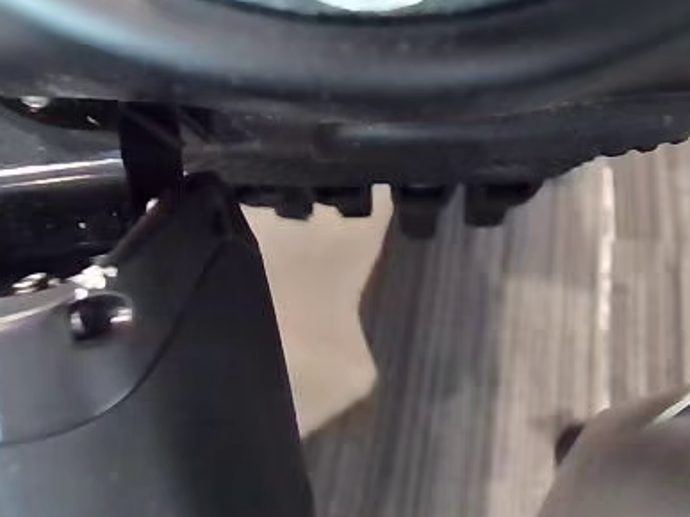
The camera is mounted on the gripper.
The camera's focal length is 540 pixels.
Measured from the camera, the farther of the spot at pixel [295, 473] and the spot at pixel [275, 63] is the spot at pixel [295, 473].
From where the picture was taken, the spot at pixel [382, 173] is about 8 centimetres away.
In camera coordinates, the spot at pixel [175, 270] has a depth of 6 centimetres.
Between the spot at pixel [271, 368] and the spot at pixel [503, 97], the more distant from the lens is the spot at pixel [271, 368].
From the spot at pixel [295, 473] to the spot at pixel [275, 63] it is 6 centimetres.
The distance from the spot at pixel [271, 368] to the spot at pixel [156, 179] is 3 centimetres.
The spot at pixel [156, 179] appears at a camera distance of 6 centimetres.
